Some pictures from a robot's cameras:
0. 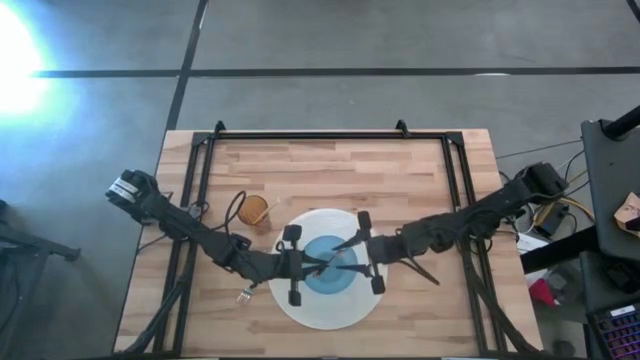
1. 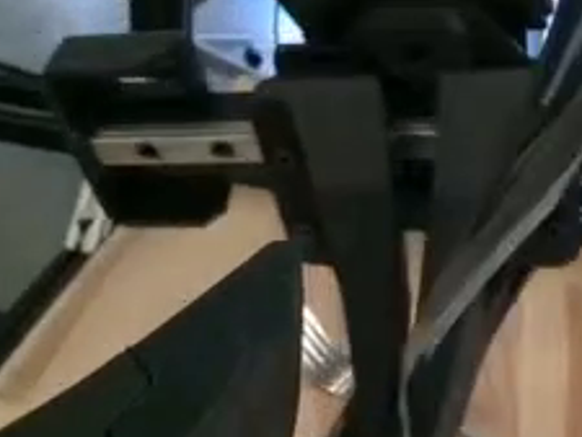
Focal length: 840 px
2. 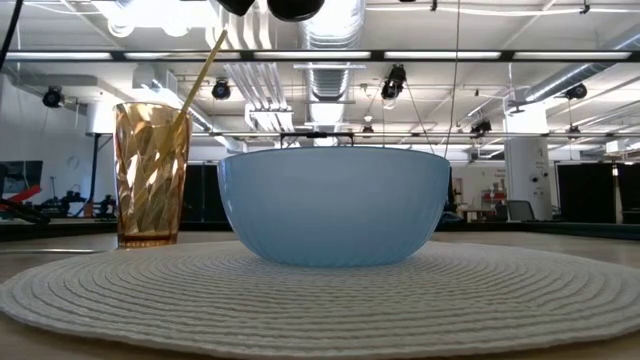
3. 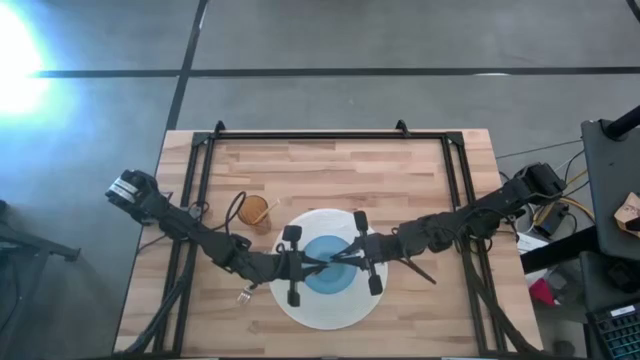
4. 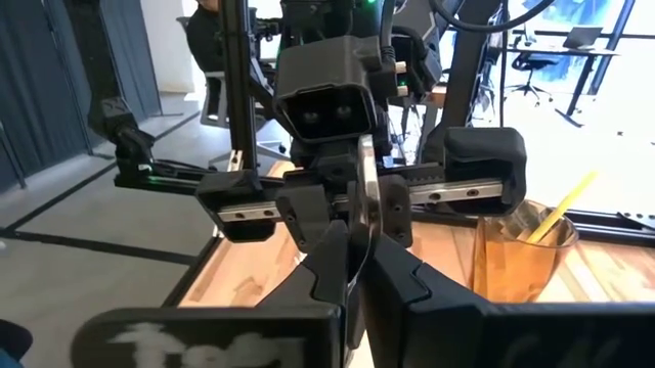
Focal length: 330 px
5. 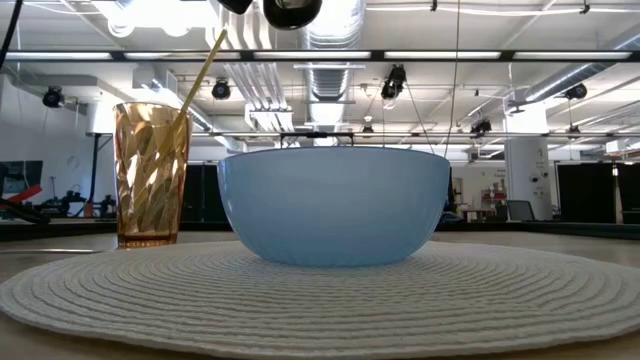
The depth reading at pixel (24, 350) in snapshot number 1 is four hundred eighty-four millimetres.
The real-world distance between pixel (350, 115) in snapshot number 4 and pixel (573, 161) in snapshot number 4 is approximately three thousand three hundred eleven millimetres.
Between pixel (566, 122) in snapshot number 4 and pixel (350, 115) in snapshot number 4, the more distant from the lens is pixel (566, 122) in snapshot number 4.
